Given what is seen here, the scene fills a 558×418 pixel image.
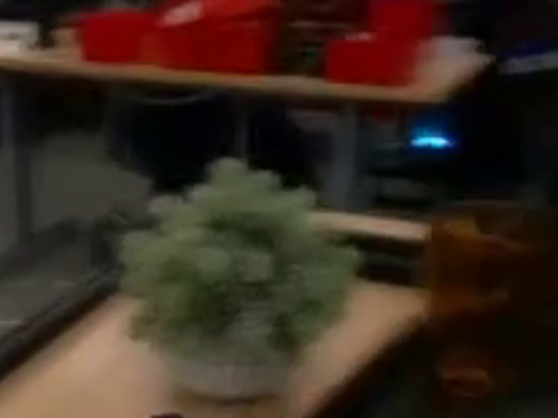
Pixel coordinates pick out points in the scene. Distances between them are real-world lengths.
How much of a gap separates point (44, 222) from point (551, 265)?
299.1 cm

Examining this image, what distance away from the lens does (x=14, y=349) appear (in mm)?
579

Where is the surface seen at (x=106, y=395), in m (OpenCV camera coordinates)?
(-0.111, 0.119, 0.544)

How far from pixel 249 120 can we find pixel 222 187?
6.308 ft

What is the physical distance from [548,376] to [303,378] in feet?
0.498

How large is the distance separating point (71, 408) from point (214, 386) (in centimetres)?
9.1

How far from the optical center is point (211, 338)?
516 millimetres

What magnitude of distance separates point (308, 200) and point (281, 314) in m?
0.079

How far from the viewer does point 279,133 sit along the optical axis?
2518mm

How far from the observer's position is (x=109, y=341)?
615 millimetres

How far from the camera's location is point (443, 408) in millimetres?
556

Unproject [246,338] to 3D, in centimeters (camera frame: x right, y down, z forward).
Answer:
(-2.0, 7.5, 50.7)

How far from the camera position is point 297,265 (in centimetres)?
51.7

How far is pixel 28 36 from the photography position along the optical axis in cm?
277.5

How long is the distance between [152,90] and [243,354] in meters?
2.097

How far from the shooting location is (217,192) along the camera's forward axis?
53.6 cm

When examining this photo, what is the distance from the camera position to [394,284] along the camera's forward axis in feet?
2.471

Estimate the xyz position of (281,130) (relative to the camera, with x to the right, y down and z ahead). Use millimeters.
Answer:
(-4, -213, 2520)
